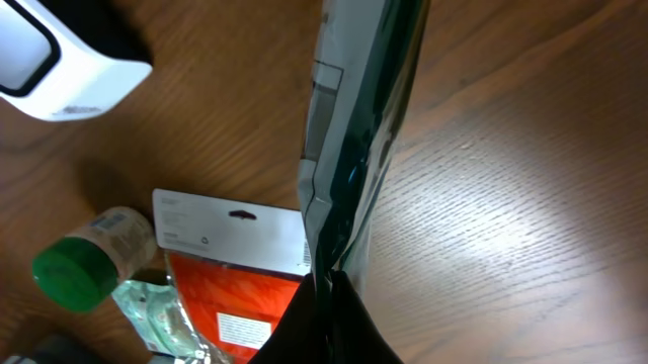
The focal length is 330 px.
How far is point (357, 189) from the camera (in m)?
0.092
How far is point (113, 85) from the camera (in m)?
0.260
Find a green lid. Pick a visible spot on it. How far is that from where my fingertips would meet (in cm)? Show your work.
Where the fingertips would meet: pixel (320, 301), depth ≈ 9.5 cm
Green lid: pixel (73, 267), depth ≈ 27.4 cm
Ahead = object depth - fingertip depth = 27.4 - 9.5 = 17.9 cm
Right of the fingertips ≈ -20.9 cm
Down from the fingertips ≈ 3.9 cm
Distance = √(ahead² + right² + down²) = √(17.9² + (-20.9)² + 3.9²) = 27.8 cm
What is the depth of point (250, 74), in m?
0.258
